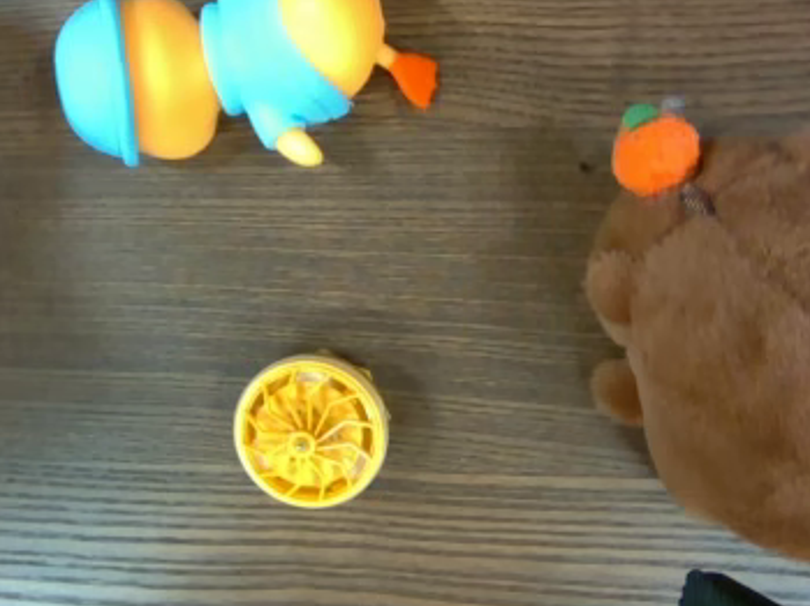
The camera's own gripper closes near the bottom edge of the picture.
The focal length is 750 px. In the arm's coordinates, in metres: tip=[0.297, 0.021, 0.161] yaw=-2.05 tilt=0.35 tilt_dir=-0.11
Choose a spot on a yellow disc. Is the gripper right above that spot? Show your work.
Yellow disc: pixel (311, 410)
Going straight down, the gripper lands at: (370, 389)
Error right in the picture ≈ -0.019 m
Error up in the picture ≈ -0.007 m
Picture right, in the arm's axes = (cos(yaw), sin(yaw)) = (cos(-2.05), sin(-2.05)) = (-0.461, -0.887)
Picture up, in the arm's axes = (-sin(yaw), cos(yaw)) = (0.887, -0.461)
Move = error right × picture right + error up × picture up = -0.019 × (-0.461, -0.887) + (-0.007) × (0.887, -0.461) = (0.003, 0.020) m
New position = tip + move = (0.297, 0.021) + (0.003, 0.020) = (0.300, 0.041) m
Distance to move = √(0.003² + 0.020²) = 0.02022 m
Lined up (within 0.02 m)? 0.02022 ≥ 0.02, so no
